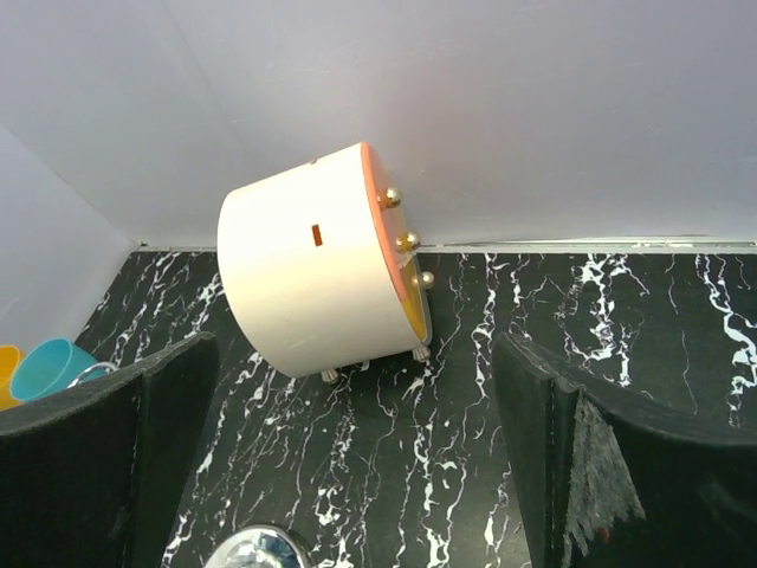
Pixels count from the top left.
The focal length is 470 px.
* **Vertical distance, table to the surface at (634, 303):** 0.0cm.
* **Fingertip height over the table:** 41.3cm.
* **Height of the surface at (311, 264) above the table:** 22.5cm.
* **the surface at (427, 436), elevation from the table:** 0.0cm.
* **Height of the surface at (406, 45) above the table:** 29.2cm.
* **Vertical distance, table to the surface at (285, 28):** 33.4cm.
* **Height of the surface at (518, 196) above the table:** 7.2cm.
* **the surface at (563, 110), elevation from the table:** 19.3cm.
